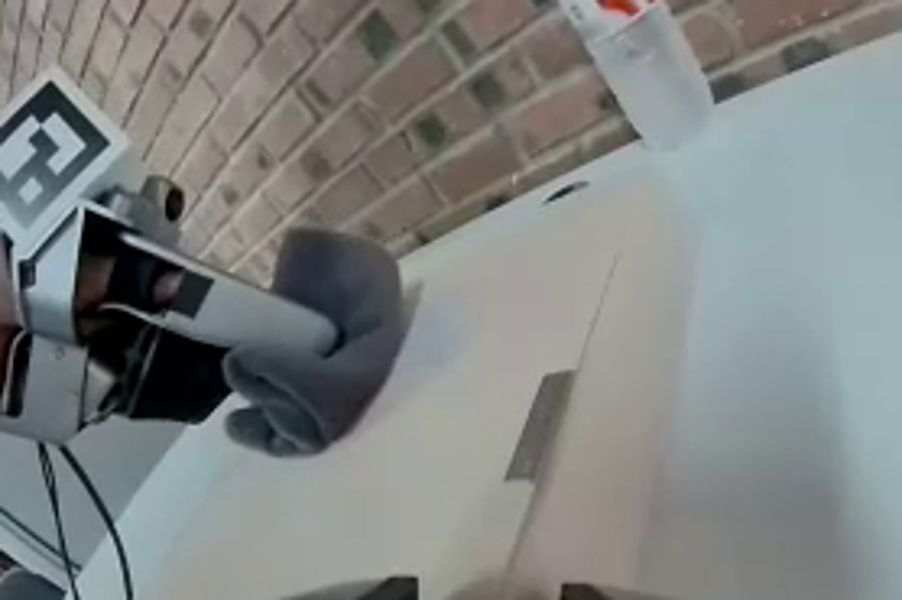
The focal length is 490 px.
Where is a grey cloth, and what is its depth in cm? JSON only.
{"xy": [306, 403], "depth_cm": 21.7}
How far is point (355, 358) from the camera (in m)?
0.234
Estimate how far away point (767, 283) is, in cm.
21.1
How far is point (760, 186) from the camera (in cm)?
26.5
